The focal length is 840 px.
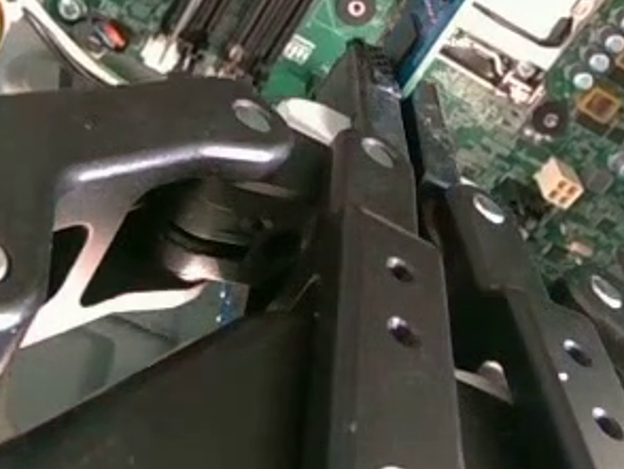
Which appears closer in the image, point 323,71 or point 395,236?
point 395,236

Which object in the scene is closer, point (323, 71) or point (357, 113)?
point (357, 113)

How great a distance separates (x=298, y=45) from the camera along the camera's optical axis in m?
0.26

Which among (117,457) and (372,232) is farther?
(372,232)

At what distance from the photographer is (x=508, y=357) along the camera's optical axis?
3.89 inches

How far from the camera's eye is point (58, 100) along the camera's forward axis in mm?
99

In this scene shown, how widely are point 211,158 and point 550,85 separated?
0.18 meters

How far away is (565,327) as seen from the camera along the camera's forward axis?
101 mm

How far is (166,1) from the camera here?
9.67 inches

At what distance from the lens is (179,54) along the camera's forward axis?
0.24 meters

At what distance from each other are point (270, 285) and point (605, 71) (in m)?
0.18

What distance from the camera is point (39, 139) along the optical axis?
92 millimetres

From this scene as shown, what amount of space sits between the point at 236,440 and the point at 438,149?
0.255ft

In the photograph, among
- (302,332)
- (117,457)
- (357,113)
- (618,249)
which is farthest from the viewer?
(618,249)

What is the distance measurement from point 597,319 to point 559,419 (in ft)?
0.10

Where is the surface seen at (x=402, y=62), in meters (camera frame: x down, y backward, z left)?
(-0.034, -0.165, -0.018)

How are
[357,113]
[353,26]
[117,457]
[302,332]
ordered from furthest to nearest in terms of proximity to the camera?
[353,26]
[357,113]
[302,332]
[117,457]

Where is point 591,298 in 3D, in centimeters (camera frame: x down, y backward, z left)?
(0.9, -11.8, -3.9)

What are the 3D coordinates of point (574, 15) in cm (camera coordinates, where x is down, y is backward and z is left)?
(-6.4, -24.2, -7.7)

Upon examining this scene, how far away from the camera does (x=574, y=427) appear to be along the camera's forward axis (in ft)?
0.28

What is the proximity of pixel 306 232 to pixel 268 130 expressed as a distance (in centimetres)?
1.5

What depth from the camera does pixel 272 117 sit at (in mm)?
119
